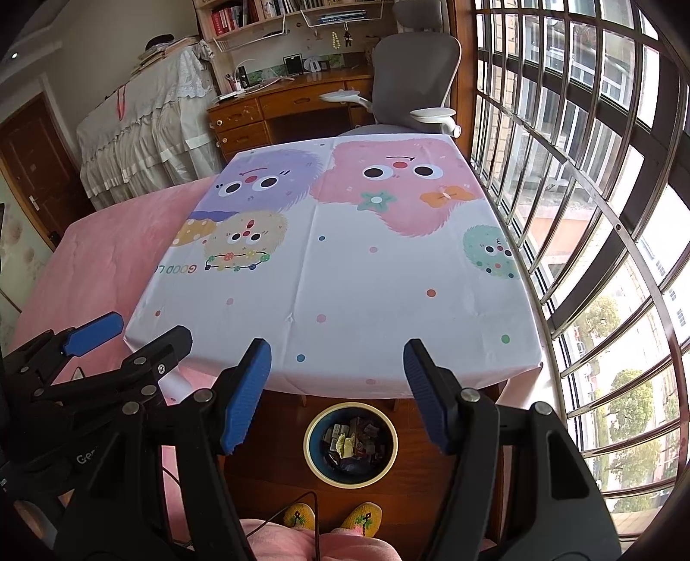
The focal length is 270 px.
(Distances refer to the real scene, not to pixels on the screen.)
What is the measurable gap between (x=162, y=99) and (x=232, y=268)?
1.662m

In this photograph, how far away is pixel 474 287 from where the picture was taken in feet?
1.135

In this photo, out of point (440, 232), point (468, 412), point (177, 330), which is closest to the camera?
point (468, 412)

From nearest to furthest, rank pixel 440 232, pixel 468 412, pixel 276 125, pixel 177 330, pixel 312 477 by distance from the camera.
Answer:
pixel 468 412
pixel 177 330
pixel 440 232
pixel 312 477
pixel 276 125

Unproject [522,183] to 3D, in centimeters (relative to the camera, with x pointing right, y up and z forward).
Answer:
(62.8, 29.9, 70.9)

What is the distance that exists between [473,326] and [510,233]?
0.734m

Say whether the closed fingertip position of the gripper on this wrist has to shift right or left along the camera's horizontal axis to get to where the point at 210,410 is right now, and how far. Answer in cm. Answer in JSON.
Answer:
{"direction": "left", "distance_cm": 4.3}

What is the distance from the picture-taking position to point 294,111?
131.5cm

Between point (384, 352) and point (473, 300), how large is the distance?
0.144 meters

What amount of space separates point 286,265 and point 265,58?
1.821 meters

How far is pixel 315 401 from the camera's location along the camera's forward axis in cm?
92.2

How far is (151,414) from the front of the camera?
0.067 metres

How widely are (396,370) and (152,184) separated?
82.56 inches

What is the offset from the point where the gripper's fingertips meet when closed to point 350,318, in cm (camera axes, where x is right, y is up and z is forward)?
(1.6, -2.6, 21.9)

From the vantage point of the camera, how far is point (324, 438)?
701 mm

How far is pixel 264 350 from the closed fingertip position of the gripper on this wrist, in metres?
0.037

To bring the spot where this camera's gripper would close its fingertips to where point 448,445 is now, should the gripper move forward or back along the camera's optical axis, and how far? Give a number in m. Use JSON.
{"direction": "back", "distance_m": 0.067}

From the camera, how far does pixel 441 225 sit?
43.4 centimetres

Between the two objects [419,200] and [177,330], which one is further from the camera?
[419,200]

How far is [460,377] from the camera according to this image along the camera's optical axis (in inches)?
10.88

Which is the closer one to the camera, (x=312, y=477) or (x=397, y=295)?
(x=397, y=295)

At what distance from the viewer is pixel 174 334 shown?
134mm

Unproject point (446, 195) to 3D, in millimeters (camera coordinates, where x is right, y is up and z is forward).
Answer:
(217, 150, 484)

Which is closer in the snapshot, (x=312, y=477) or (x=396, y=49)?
(x=312, y=477)

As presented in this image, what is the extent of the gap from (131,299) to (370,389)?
0.749 meters

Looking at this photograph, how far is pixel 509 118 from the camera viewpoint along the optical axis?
2.171 feet

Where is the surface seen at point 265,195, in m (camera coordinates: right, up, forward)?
(-0.165, 0.172, 0.577)
